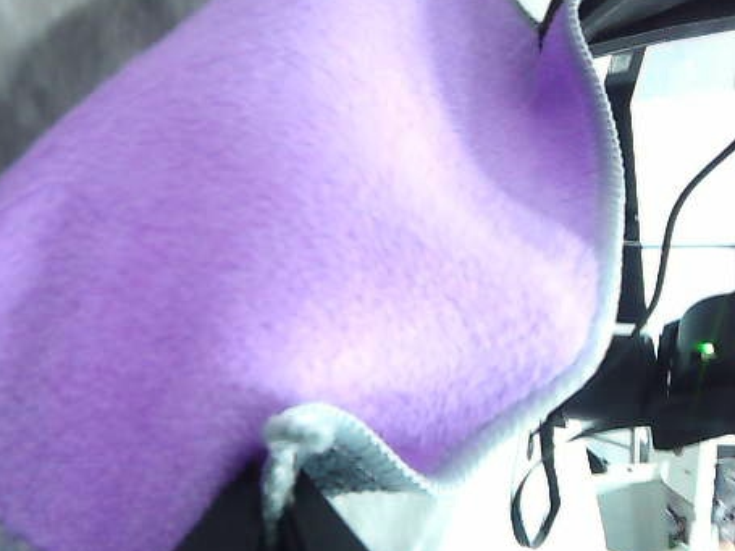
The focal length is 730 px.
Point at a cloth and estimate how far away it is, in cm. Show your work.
Location: (340, 201)
Edge pixels: (84, 102), (384, 488)
Size in the image = √((384 - 84)² + (488 - 102)²) = 489 px
Actual size ≈ 9.3 cm
Distance = focal length · actual size / size in the image = 730 · 9.3 / 489 = 13.9 cm
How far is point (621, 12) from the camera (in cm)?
23.5
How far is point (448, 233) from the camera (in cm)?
16.0
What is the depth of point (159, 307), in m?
0.126
